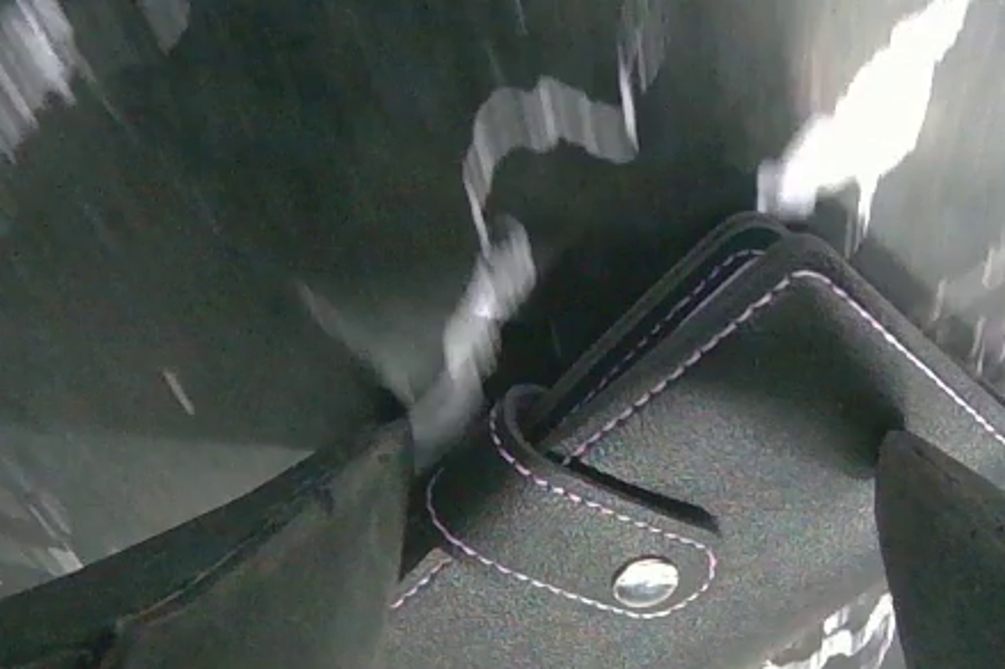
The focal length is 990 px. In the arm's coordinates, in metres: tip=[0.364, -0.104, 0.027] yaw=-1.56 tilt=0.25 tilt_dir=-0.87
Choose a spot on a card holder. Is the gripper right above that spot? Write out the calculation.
Card holder: pixel (742, 424)
Spot straight below the gripper: (637, 448)
Error right in the image ≈ 0.016 m
Error up in the image ≈ 0.006 m
Image right, in the arm's axes = (cos(yaw), sin(yaw)) = (cos(-1.56), sin(-1.56)) = (0.011, -1.000)
Image up, in the arm's axes = (-sin(yaw), cos(yaw)) = (1.000, 0.011)
Move = error right · image right + error up · image up = 0.016 · (0.011, -1.000) + 0.006 · (1.000, 0.011) = (0.006, -0.016) m
Target = tip + move = (0.364, -0.104) + (0.006, -0.016) = (0.370, -0.120) m
Distance to move = √(0.006² + (-0.016)²) = 0.017 m
Lined up (within 0.02 m)? 0.017 < 0.02, so yes
